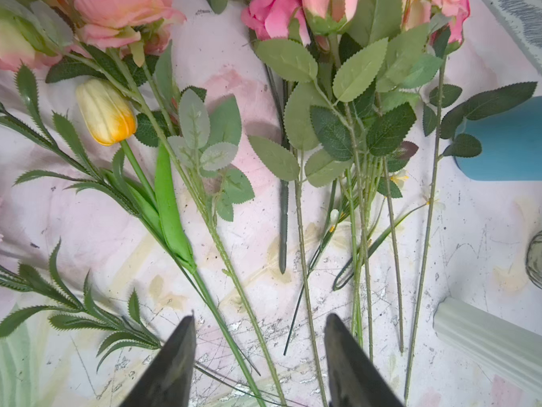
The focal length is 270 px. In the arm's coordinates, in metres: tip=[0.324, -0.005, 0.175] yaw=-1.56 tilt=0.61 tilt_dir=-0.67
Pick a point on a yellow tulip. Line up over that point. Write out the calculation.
Yellow tulip: at (107, 112)
Spot straight below the gripper: (189, 237)
Offset right in the picture ≈ -0.060 m
Offset up in the picture ≈ 0.094 m
Picture right, in the arm's axes = (cos(yaw), sin(yaw)) = (cos(-1.56), sin(-1.56)) = (0.011, -1.000)
Picture up, in the arm's axes = (-sin(yaw), cos(yaw)) = (1.000, 0.011)
Move = offset right * picture right + offset up * picture up = -0.060 * (0.011, -1.000) + 0.094 * (1.000, 0.011) = (0.093, 0.061) m
New position = tip + move = (0.324, -0.005) + (0.093, 0.061) = (0.417, 0.056) m
Length of the move = sqrt(0.093^2 + 0.061^2) = 0.111 m
Already lined up (within 0.02 m)? 0.111 >= 0.02, so no
